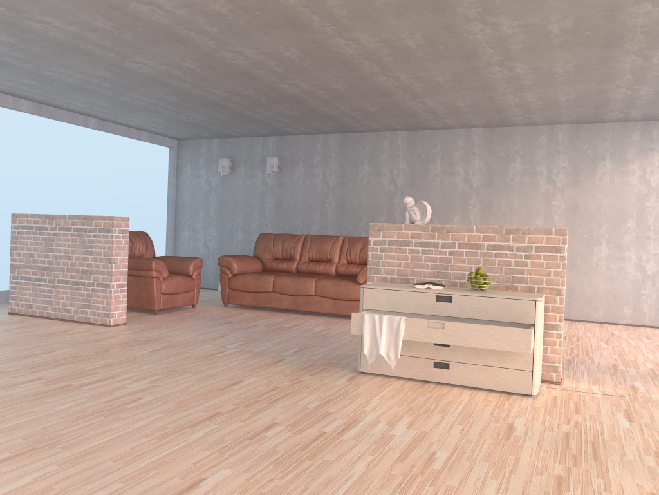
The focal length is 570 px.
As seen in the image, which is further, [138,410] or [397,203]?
[397,203]

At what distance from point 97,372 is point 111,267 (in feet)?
6.33

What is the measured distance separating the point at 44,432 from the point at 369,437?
1.49 m

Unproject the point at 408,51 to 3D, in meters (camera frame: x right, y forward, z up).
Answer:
(0.65, 4.64, 1.59)

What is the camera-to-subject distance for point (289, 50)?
15.6 feet

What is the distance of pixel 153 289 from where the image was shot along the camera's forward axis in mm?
6300

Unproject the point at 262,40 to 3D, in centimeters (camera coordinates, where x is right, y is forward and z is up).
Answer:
(-53, 453, 164)

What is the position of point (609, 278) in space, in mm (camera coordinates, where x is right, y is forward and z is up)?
(3438, 7018, -384)

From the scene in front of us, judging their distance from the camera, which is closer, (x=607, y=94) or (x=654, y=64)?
(x=654, y=64)

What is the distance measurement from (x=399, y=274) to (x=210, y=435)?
6.85 feet

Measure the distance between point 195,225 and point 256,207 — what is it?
3.90 feet

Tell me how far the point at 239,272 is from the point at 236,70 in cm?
269

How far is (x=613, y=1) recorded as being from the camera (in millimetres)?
3560

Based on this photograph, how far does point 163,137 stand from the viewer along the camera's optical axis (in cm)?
930

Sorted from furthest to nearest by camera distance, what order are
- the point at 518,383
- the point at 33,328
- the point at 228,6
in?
the point at 33,328
the point at 228,6
the point at 518,383

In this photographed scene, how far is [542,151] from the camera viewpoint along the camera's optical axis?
7325mm

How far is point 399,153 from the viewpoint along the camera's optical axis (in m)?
8.08

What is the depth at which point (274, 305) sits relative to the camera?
272 inches

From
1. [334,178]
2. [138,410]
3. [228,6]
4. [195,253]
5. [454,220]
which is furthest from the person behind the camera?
[195,253]

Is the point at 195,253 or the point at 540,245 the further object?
the point at 195,253

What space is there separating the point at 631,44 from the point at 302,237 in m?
4.49

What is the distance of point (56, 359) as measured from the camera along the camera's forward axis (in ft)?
13.2

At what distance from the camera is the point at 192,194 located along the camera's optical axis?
9.51 meters
